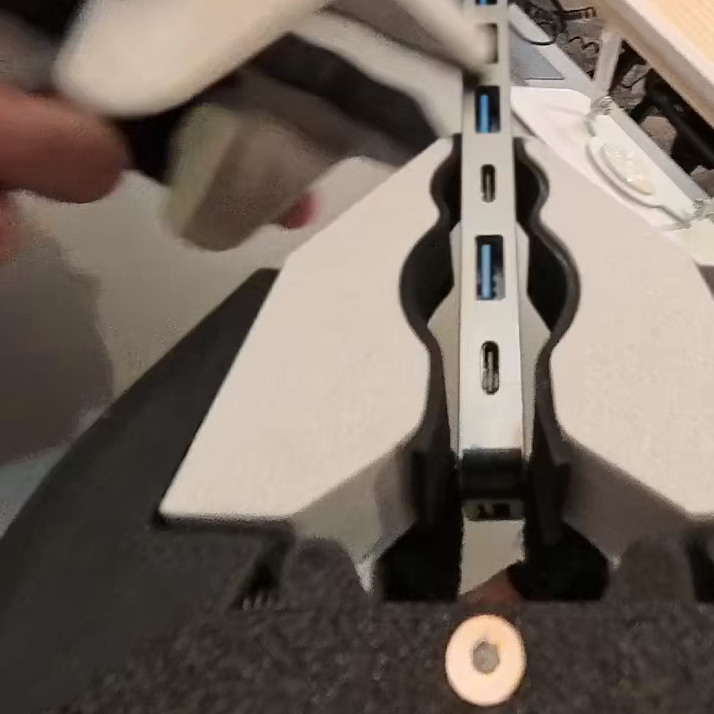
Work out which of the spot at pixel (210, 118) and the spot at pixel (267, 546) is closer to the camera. spot at pixel (267, 546)
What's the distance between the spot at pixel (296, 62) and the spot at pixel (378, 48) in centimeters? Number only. 2.1
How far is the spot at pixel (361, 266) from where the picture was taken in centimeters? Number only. 9.6
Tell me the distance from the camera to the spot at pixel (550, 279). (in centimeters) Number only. 9.7
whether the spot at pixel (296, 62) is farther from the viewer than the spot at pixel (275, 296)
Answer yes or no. Yes
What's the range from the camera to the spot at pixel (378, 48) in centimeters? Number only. 15.4
